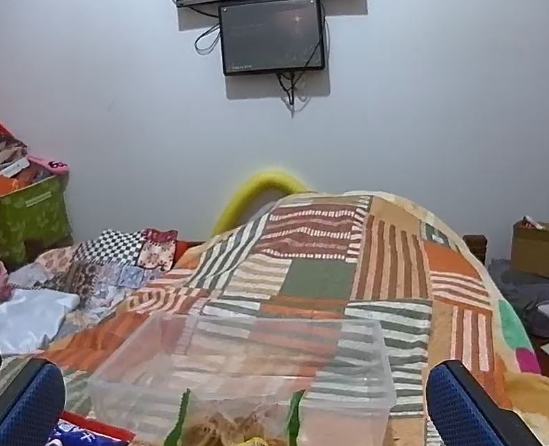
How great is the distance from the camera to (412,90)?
157.5cm

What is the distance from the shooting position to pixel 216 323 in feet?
1.615

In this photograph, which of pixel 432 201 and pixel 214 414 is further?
pixel 432 201

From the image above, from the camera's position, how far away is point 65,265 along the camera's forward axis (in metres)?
1.205

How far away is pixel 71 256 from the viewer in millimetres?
1239

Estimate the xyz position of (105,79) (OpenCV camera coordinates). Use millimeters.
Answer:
(-736, -648, 1738)

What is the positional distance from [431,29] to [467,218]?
782 mm

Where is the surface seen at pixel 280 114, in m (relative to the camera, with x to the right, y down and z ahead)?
(0.028, -0.432, 1.688)

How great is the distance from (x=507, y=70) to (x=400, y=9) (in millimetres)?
491

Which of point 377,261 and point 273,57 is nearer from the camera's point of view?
point 377,261

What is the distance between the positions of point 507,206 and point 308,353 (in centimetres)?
151.9

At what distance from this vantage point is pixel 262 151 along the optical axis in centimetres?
174.3

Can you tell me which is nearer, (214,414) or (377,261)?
(214,414)

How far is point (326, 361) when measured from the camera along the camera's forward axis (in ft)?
1.572

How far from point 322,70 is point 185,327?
53.21 inches

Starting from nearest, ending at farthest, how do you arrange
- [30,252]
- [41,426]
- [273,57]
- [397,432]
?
[41,426] → [397,432] → [30,252] → [273,57]

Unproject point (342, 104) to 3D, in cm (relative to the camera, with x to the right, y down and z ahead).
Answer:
(26.7, -46.3, 163.7)

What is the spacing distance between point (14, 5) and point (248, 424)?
2.249 m

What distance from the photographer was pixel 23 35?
5.623ft

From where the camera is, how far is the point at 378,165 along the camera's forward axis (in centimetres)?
168.9

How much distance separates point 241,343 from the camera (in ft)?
1.657

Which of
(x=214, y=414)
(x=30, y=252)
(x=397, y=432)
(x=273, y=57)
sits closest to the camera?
(x=214, y=414)

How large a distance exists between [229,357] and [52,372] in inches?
17.31
